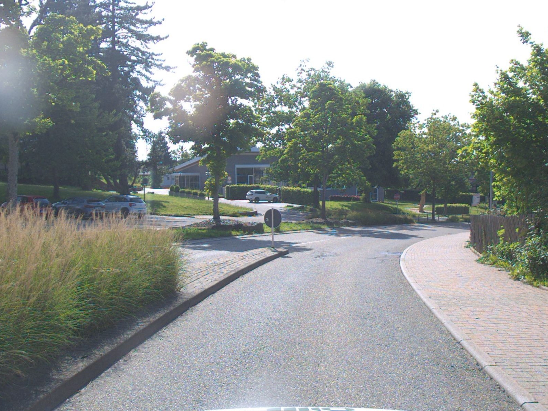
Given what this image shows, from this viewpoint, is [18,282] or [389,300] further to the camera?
[389,300]

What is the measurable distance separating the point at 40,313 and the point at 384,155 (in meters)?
70.2

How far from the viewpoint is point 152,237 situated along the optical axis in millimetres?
7425

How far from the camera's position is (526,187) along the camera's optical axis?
11.0 metres

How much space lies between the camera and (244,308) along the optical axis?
8.18m

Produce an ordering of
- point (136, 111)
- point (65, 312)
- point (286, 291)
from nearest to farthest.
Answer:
point (65, 312) < point (286, 291) < point (136, 111)

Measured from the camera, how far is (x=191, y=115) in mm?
28190

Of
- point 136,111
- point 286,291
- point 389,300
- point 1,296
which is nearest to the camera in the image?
point 1,296

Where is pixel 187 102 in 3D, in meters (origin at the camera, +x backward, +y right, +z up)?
(-30.22, -4.73, 5.37)

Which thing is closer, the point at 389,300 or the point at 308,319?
the point at 308,319

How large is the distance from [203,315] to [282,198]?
2643 inches

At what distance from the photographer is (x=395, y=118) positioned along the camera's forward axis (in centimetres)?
7449

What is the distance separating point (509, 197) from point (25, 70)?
40.2 ft

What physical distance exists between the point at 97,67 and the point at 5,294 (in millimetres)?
14789

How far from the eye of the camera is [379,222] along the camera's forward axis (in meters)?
48.1

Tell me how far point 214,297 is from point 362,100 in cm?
5706

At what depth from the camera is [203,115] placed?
27734mm

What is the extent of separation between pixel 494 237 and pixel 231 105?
1562cm

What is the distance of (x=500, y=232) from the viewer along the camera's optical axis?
43.8ft

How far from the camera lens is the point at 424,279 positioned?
11.5 metres

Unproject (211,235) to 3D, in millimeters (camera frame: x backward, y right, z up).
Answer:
(-24510, -2761, -1254)

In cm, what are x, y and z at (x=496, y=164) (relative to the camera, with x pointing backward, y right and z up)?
(-1126, 455, 79)

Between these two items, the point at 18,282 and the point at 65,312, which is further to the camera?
the point at 65,312
